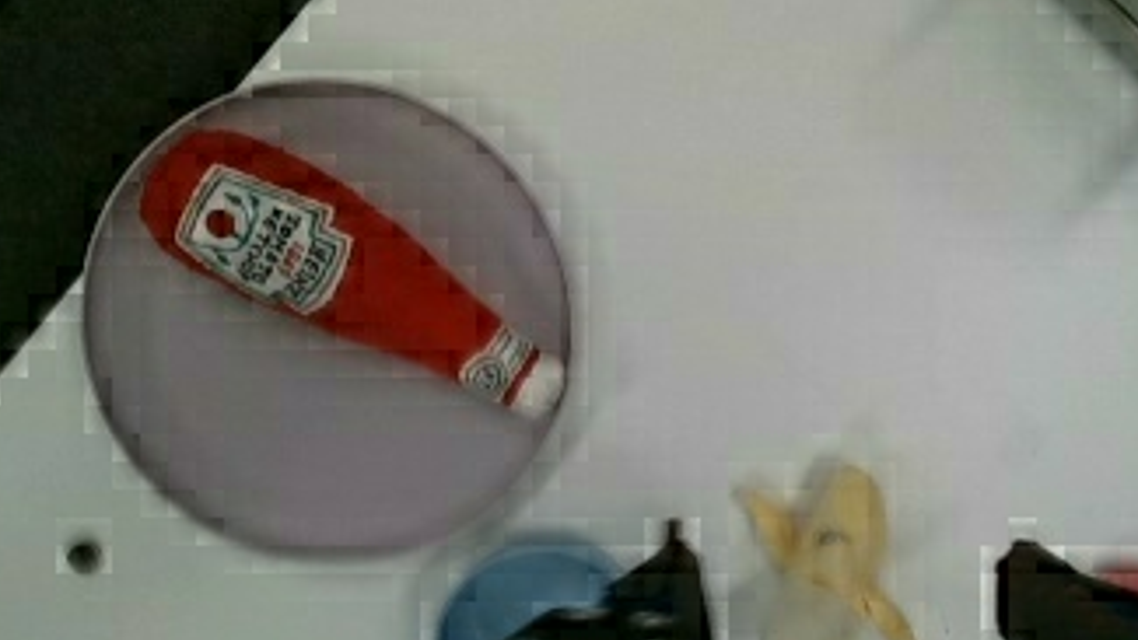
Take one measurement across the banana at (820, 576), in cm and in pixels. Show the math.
Physical size ~ 6.8 cm
Edge pixels: (756, 592), (883, 562)
Size in pixels = sqrt((883 - 756)**2 + (592 - 562)**2) = 130 px
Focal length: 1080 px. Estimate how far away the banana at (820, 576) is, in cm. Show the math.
Depth = focal length * physical size / size in pixels = 1080 * 6.8 / 130 = 56.5 cm
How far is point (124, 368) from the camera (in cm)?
54.5
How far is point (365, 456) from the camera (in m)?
0.553
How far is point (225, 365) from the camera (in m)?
0.552
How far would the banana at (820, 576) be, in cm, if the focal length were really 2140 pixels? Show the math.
Depth = focal length * physical size / size in pixels = 2140 * 6.8 / 130 = 111.9 cm
